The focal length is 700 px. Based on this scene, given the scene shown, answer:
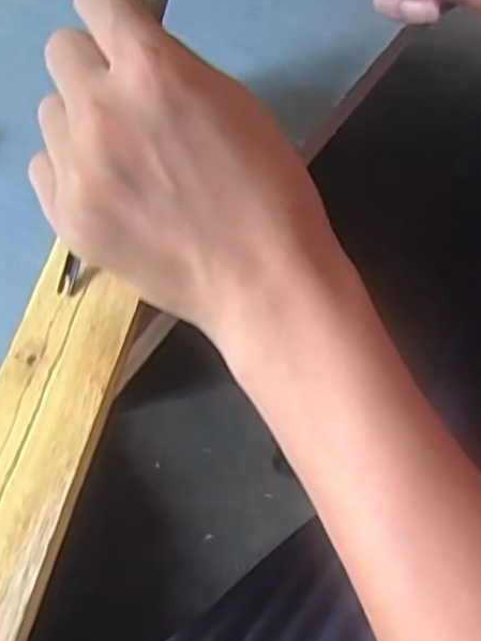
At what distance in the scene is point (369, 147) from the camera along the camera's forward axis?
406mm

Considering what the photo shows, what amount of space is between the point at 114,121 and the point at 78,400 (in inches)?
3.80

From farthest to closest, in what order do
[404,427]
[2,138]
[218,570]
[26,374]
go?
1. [218,570]
2. [2,138]
3. [26,374]
4. [404,427]

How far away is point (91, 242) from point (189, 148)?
46mm

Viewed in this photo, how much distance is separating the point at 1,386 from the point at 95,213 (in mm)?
73

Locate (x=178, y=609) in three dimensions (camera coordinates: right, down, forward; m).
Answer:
(-0.039, 0.184, 0.441)

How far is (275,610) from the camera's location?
30.6 centimetres

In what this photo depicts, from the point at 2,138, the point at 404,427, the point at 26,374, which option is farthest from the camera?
the point at 2,138

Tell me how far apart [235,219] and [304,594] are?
0.564ft

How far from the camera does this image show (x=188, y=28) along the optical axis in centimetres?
33.0

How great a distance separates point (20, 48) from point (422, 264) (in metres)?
0.219

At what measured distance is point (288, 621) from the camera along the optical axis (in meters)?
0.299

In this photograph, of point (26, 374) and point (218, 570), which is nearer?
point (26, 374)

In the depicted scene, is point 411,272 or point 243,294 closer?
point 243,294

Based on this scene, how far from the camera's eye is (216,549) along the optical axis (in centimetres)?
46.9

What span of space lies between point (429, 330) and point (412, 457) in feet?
0.372

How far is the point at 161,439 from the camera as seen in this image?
1.650 ft

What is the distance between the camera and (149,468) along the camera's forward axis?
49.4 centimetres

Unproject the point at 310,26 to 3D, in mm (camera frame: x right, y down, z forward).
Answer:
(33, -139, 332)

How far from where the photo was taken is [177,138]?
9.13 inches

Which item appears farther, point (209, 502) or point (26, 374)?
point (209, 502)

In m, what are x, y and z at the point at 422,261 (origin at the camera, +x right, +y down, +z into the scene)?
(0.086, -0.027, 0.327)

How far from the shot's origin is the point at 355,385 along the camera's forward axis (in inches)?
8.90
